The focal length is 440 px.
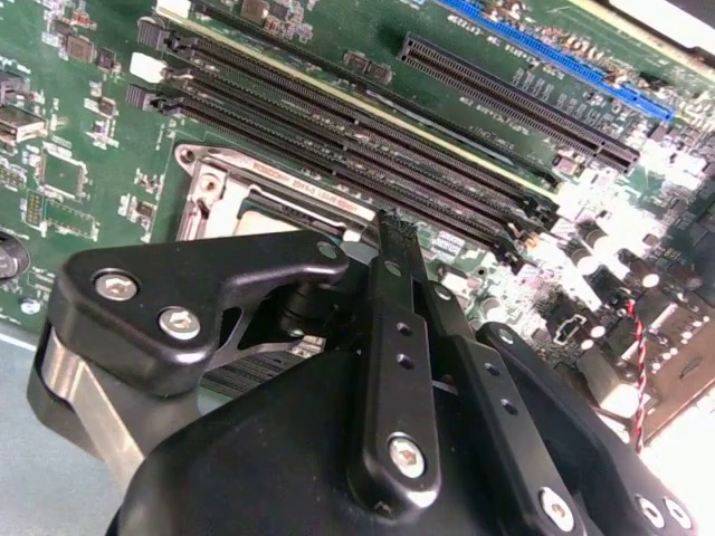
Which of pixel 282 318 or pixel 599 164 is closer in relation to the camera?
pixel 282 318

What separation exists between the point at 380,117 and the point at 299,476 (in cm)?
12.5

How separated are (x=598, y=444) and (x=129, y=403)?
0.089 metres

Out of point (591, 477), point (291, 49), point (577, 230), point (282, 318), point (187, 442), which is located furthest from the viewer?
point (577, 230)

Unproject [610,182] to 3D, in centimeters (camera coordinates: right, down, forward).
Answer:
(9.6, -3.1, 16.5)

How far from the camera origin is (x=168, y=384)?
6.9cm

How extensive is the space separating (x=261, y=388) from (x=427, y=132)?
89mm

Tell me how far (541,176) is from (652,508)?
0.358ft

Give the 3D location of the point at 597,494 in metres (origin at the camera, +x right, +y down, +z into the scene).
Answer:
(0.047, 0.044, 0.084)

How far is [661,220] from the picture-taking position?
0.561 feet

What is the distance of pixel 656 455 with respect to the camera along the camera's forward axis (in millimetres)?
174

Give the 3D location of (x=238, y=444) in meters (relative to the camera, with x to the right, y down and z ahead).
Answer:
(-0.016, 0.025, 0.061)

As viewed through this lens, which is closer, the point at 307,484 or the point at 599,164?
the point at 307,484

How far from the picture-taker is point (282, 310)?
0.109 meters

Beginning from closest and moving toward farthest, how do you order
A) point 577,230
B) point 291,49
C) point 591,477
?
point 591,477 → point 291,49 → point 577,230

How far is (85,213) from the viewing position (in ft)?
0.601

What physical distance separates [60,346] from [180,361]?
0.021m

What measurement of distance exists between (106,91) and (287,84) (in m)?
0.068

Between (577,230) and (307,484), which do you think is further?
(577,230)

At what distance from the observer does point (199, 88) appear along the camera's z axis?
0.500ft

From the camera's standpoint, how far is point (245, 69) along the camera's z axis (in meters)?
0.149

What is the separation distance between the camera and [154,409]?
68 millimetres

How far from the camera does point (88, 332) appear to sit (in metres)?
0.067
